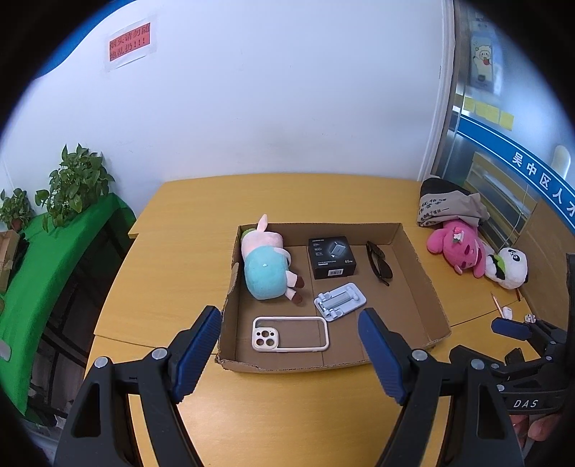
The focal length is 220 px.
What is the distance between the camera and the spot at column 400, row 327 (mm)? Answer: 422 millimeters
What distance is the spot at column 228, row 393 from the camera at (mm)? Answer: 328 millimeters
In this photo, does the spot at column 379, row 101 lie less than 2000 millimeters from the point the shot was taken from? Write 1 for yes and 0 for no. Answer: 1
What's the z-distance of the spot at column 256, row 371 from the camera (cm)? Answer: 31.6 centimeters
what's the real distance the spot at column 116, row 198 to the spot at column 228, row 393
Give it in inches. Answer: 45.4 inches
